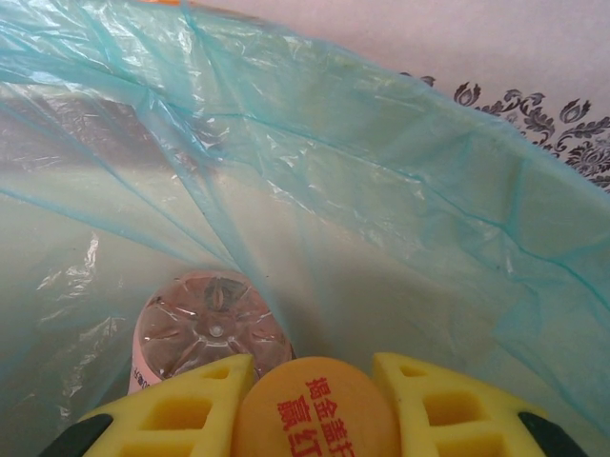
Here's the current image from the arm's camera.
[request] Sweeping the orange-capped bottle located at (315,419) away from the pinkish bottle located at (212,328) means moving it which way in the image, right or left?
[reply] right
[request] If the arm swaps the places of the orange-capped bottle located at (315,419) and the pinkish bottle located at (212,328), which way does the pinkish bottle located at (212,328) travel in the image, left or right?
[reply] right
